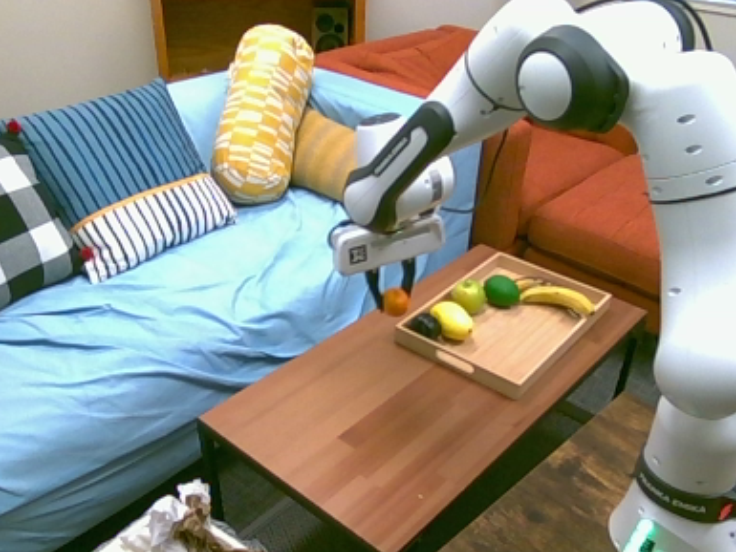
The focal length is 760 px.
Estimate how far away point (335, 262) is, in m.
1.256
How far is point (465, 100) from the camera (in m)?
0.927
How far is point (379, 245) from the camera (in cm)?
126.6
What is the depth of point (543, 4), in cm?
83.0
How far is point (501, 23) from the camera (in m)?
0.864
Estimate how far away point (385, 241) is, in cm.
126.7
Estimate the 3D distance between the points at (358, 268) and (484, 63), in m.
0.458
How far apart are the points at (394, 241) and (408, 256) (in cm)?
4.1
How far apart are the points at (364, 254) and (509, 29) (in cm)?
48.8
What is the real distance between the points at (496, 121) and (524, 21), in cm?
13.0
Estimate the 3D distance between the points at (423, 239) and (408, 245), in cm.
2.9
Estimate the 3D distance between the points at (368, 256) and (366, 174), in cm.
22.8
